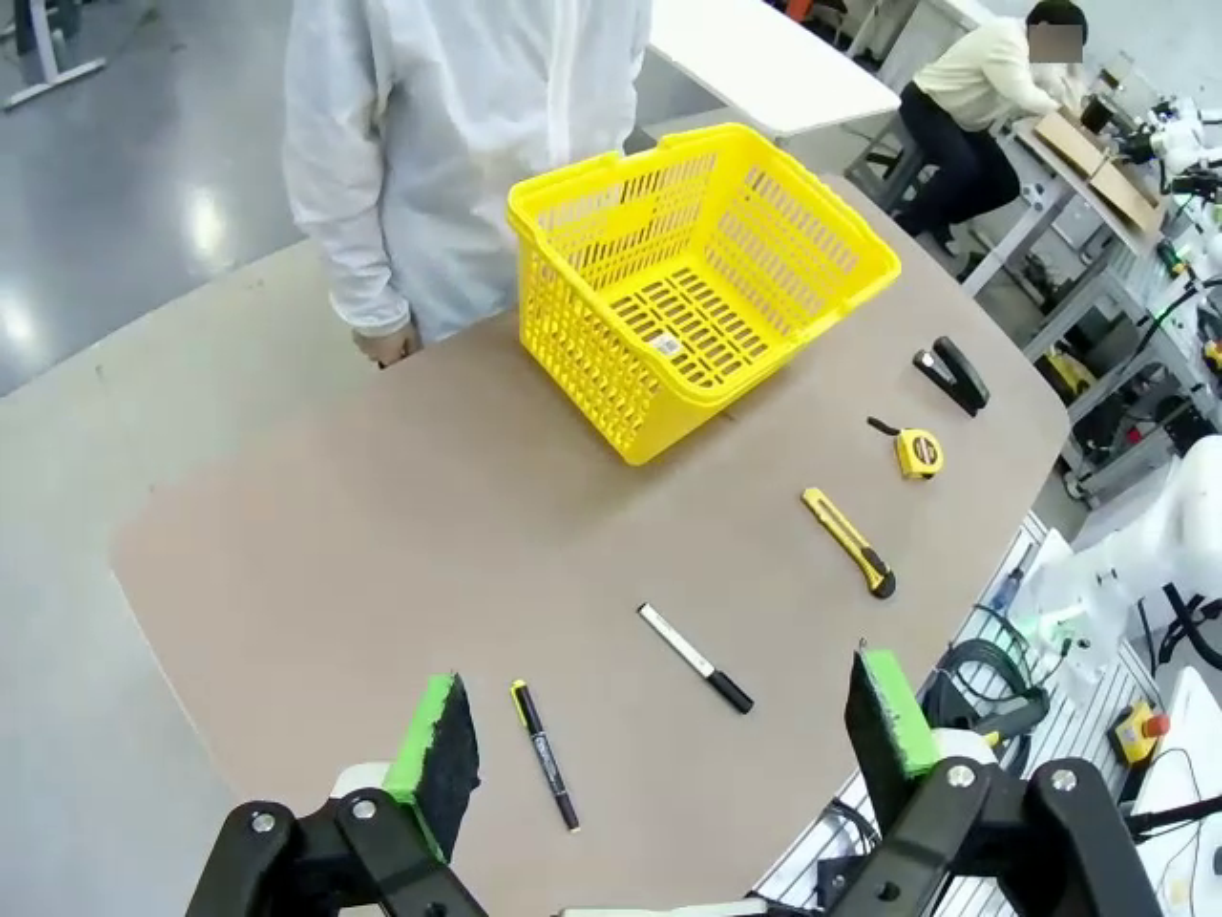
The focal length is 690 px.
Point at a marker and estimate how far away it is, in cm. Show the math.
Position in the image: (711, 673)
Endpoints: (643, 606), (749, 710)
Size in the image = √((749 − 643)² + (710 − 606)²) = 148 px
Real size ≈ 13.7 cm
Depth = focal length × real size / size in the image = 690 × 13.7 / 148 = 63.9 cm
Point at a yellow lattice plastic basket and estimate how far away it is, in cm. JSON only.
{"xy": [684, 262], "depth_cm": 83.0}
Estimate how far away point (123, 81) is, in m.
1.987
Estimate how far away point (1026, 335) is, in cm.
261.5
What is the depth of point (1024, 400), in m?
0.935
